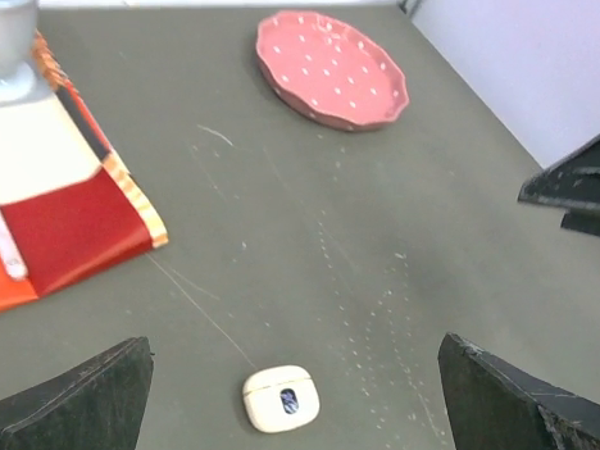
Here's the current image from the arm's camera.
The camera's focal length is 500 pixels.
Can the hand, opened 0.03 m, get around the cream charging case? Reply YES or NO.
NO.
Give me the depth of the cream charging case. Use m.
0.351
